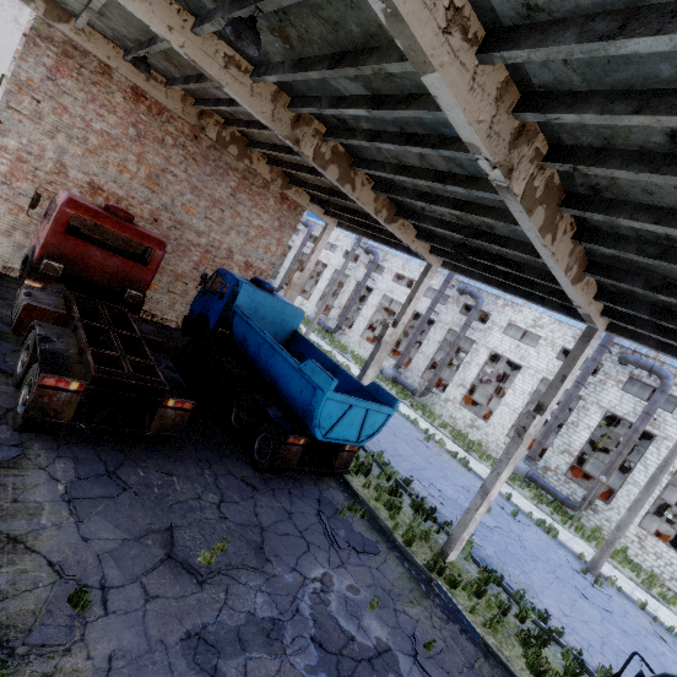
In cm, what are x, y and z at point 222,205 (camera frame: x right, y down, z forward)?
(-483, -557, 1698)

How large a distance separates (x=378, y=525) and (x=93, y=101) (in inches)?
630

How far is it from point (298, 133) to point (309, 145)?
400 millimetres

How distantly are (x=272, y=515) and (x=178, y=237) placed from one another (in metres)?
12.3

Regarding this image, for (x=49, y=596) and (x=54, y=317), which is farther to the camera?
(x=54, y=317)

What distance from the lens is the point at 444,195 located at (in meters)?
9.49

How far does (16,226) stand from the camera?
13642 millimetres

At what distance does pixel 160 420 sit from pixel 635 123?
9045 millimetres

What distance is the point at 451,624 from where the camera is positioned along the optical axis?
826cm

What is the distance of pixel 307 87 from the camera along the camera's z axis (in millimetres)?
8278

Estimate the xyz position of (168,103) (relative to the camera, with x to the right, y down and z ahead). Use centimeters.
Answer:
(-573, -796, 1391)

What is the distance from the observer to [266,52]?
7.63 m

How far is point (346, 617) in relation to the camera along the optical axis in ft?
23.3

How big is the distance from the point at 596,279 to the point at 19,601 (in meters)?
10.7

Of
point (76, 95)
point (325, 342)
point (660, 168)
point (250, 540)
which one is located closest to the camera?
point (660, 168)

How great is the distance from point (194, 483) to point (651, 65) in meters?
9.64

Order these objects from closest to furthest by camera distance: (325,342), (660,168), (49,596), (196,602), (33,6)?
1. (660,168)
2. (49,596)
3. (196,602)
4. (33,6)
5. (325,342)

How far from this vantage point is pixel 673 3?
2.95m

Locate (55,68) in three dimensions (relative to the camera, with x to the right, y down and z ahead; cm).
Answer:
(-855, -820, 1265)

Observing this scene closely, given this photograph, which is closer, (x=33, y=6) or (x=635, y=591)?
(x=33, y=6)

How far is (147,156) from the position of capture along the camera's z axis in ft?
48.7

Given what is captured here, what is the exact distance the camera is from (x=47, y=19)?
38.1 ft

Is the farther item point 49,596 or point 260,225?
point 260,225
